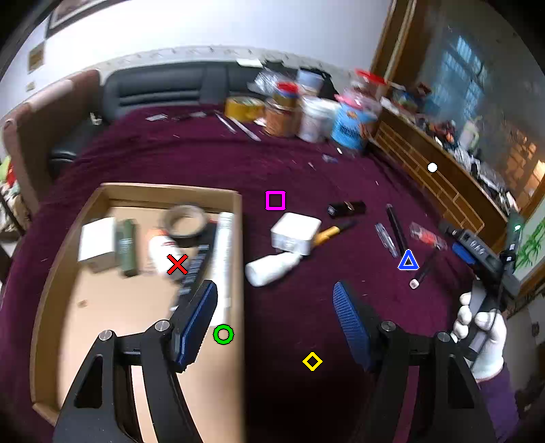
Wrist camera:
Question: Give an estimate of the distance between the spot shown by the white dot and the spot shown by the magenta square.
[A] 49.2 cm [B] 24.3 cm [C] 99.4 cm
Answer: C

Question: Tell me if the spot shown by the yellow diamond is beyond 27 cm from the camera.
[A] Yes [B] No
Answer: B

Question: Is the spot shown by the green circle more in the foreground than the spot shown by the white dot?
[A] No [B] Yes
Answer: B

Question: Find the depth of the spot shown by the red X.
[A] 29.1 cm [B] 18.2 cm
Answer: B

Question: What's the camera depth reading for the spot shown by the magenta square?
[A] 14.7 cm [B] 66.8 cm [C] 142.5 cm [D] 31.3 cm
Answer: D

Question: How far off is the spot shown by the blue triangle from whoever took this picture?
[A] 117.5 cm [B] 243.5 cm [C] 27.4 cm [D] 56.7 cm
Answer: C

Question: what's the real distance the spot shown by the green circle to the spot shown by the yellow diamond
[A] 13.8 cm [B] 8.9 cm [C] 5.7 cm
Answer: B

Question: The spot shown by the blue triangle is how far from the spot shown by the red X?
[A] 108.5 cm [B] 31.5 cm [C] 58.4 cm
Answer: B

